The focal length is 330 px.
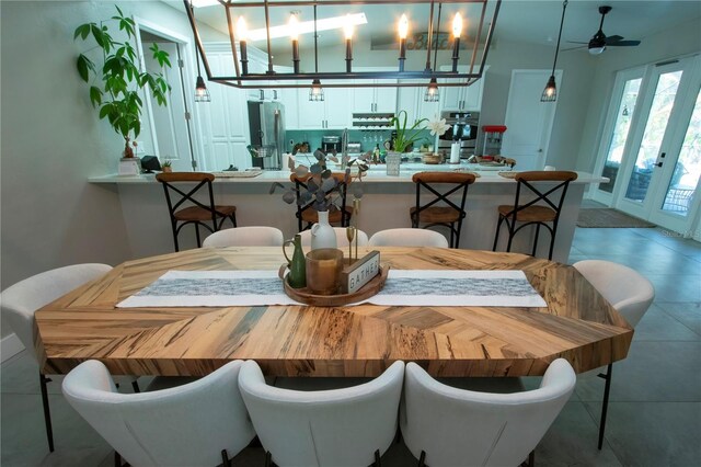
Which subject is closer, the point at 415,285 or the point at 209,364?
the point at 209,364

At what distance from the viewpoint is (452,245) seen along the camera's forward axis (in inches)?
122

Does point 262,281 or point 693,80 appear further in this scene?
point 693,80

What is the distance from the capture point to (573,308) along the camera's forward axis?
49.1 inches

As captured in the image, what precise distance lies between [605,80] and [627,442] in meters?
6.24

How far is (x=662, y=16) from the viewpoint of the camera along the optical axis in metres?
4.11

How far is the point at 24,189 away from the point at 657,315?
4568 millimetres

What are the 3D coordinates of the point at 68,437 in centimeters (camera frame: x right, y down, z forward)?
(-132, 95, 156)

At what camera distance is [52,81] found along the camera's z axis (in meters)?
2.35

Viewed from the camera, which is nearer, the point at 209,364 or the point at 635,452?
the point at 209,364

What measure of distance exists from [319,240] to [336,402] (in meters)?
0.70

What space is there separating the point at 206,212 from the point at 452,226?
82.2 inches

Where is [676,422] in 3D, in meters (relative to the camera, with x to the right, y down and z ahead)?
(1.59, 0.92, 1.63)

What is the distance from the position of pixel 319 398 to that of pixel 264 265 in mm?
964

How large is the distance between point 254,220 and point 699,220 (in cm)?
526

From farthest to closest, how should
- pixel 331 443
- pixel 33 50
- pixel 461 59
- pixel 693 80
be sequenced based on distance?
pixel 461 59
pixel 693 80
pixel 33 50
pixel 331 443

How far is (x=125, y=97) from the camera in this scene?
109 inches

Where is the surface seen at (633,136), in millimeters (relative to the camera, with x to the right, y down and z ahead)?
(4360, -1493, 5152)

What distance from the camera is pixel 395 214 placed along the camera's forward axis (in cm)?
313

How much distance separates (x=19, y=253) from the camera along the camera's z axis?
85.4 inches

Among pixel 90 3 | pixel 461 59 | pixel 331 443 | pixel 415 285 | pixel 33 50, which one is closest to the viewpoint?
pixel 331 443

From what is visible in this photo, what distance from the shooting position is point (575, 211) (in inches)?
119

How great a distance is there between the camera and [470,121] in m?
5.79
